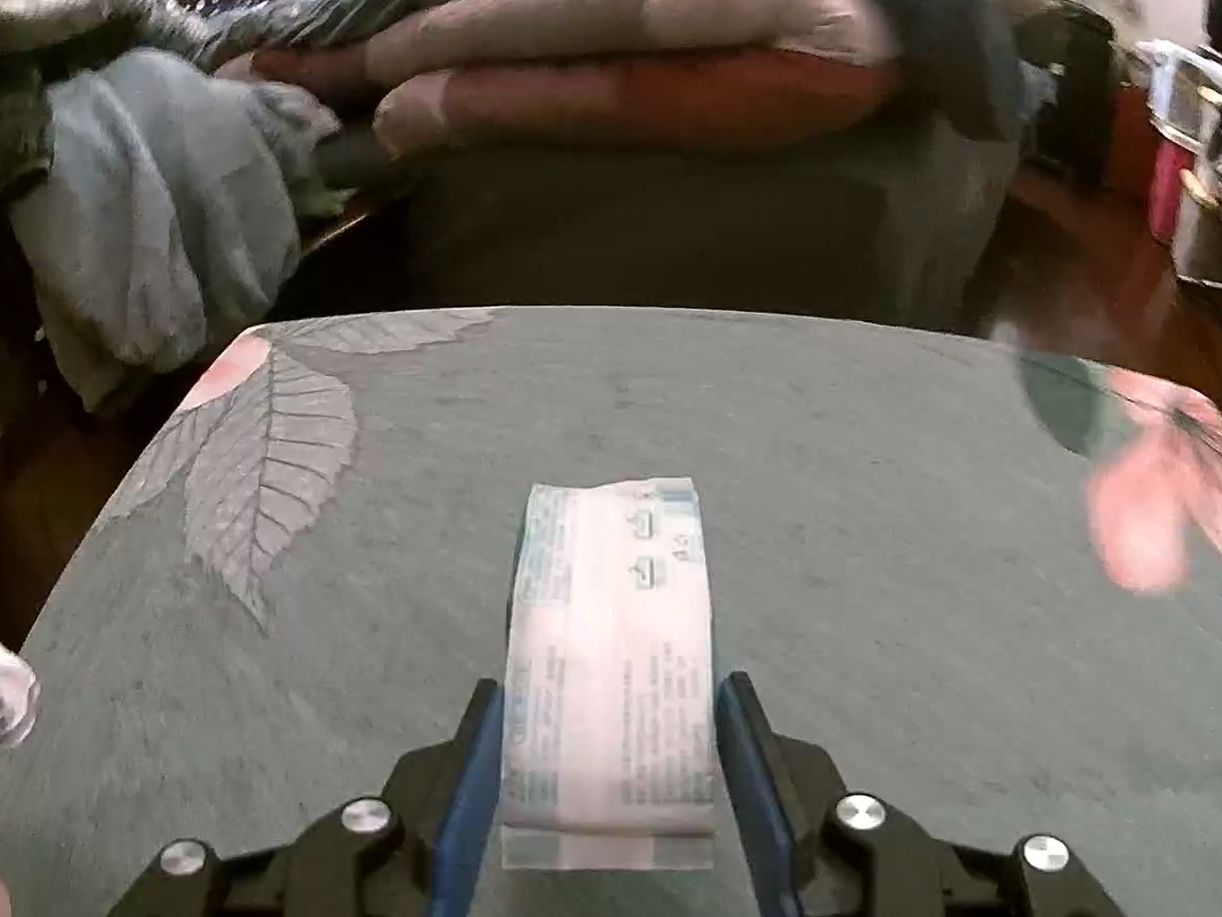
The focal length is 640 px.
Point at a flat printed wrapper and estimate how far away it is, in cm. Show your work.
Location: (610, 663)
Endpoints: (504, 674), (713, 674)
Apparent span = 713 - 504 = 209 px
True span: about 4.0 cm
Depth = focal length * true span / apparent span = 640 * 4.0 / 209 = 12.2 cm
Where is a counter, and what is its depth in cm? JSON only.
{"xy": [874, 487], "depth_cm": 20.8}
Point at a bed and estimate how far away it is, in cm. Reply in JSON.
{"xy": [667, 83], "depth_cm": 40.1}
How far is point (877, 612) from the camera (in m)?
0.18
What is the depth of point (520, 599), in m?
0.13
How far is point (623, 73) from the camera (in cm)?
41.8
